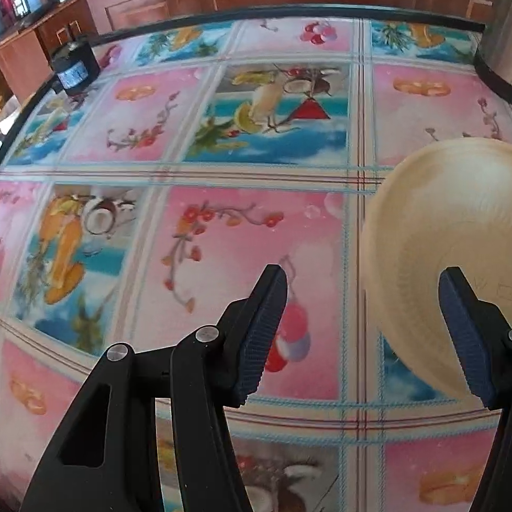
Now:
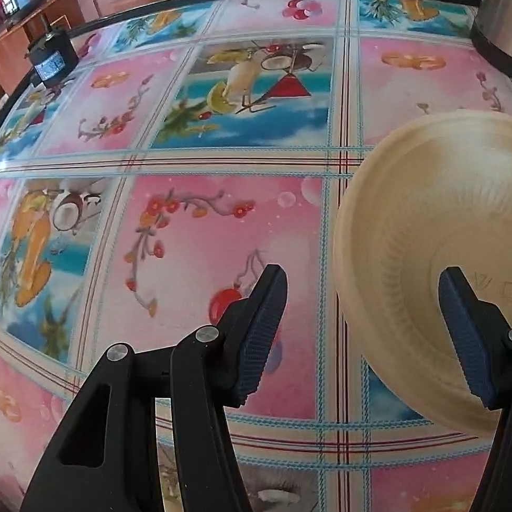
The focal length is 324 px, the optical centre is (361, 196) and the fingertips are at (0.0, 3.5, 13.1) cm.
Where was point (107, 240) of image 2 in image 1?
[144, 244]
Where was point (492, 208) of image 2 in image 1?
[492, 224]
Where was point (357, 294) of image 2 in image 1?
[375, 293]
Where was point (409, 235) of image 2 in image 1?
[419, 244]
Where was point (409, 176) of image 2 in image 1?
[421, 195]
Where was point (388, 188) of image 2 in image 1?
[403, 204]
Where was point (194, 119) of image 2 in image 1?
[223, 136]
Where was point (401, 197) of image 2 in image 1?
[414, 213]
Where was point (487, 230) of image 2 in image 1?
[486, 240]
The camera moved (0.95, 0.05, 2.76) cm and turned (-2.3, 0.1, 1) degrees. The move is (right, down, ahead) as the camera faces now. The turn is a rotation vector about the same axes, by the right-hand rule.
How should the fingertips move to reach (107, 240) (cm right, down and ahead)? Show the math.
In image 1: (144, 244)
Lens distortion: too large to triangulate
Depth ≈ 14.7 cm
Right of the camera ≈ -15.1 cm
Down from the camera ≈ 2.6 cm
From the fingertips = (right, down, depth) − fingertips = (-15.1, 2.6, 14.7) − (0.0, 3.5, 13.1) = (-15.1, -0.9, 1.6) cm
Is that point where the fingertips would close? no
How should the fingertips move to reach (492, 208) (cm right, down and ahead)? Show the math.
In image 1: (492, 224)
Lens distortion: small
With the camera's turn undone = (492, 224) rotated by (2.3, -0.1, -1) degrees = (491, 209)
Disparity in x = 491 − 492 = -1 px, too small to triangulate
Depth ≈ 16.5 cm
Right of the camera ≈ 7.0 cm
Down from the camera ≈ 0.6 cm
From the fingertips = (right, down, depth) − fingertips = (7.0, 0.6, 16.5) − (0.0, 3.5, 13.1) = (7.0, -2.9, 3.4) cm
Is that point where the fingertips would close? no
